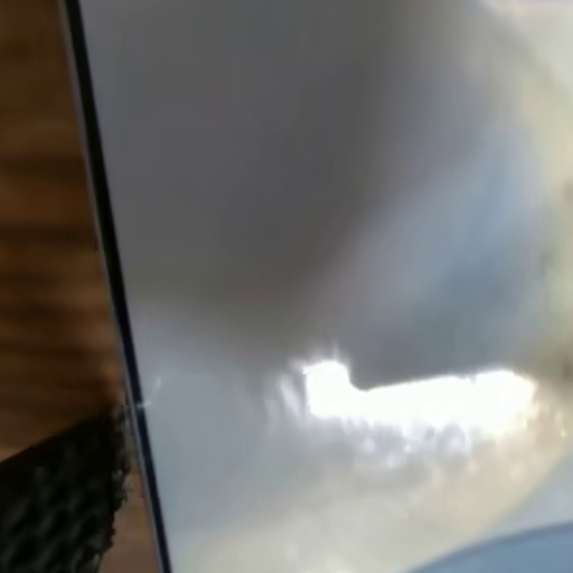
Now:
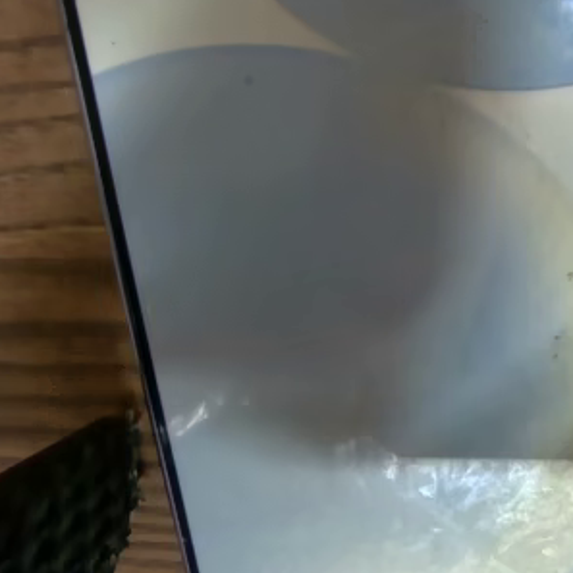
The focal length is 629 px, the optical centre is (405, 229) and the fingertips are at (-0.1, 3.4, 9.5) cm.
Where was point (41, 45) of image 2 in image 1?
out of view
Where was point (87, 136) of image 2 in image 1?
[59, 14]
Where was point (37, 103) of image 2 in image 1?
out of view
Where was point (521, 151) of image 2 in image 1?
[528, 59]
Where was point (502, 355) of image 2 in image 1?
[489, 268]
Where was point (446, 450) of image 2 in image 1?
[420, 366]
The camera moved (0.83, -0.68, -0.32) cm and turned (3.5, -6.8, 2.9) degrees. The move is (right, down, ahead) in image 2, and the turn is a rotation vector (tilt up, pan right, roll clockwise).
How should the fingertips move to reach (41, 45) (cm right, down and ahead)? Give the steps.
In image 1: out of view, so can't triangulate
Estimated depth ≈ 7.8 cm
Right of the camera = (x - centre x) · depth / focal length = (41 - 405) · 7.8 / 629 = -4.5 cm
Down from the camera = (y - centre y) · depth / focal length = (45 - 229) · 7.8 / 629 = -2.3 cm
Offset = (right, down, depth) - fingertips = (-4.5, -2.3, 7.8) - (-0.1, 3.4, 9.5) = (-4.4, -5.7, -1.7) cm
Between the fingers? no
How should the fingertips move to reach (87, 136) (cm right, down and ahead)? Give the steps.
In image 1: (59, 14)
Lens distortion: small
Corrected for the turn = (59, 14) rotated by (-3.5, 6.8, -2.9) degrees = (147, 81)
Disparity in x = 147 - 87 = 60 px
Pixels from centre = 147 - 405 = -258 px
Depth = (focal length · move right - pixels from centre · move ahead) / disparity = (629 · 0.83 - (-258) · (-0.32)) / 60 = (522.07 - 82.56) / 60 = 439.51 / 60 = 7.3 cm
Right of the camera = (x - centre x) · depth / focal length = (87 - 405) · 7.3 / 629 = -3.7 cm
Down from the camera = (y - centre y) · depth / focal length = (136 - 229) · 7.3 / 629 = -1.1 cm
Offset = (right, down, depth) - fingertips = (-3.7, -1.1, 7.3) - (-0.1, 3.4, 9.5) = (-3.6, -4.5, -2.2) cm
Between the fingers? no
